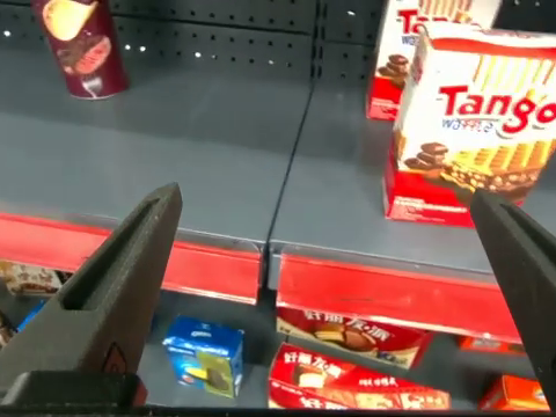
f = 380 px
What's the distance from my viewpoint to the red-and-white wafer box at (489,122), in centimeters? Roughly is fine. approximately 23 cm
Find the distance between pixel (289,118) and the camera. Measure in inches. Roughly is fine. approximately 16 in
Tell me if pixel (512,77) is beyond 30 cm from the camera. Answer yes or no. no
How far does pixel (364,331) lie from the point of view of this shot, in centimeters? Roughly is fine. approximately 60 cm
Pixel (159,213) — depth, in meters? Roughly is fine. approximately 0.11 m
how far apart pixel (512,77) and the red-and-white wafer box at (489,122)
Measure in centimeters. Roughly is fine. approximately 3 cm
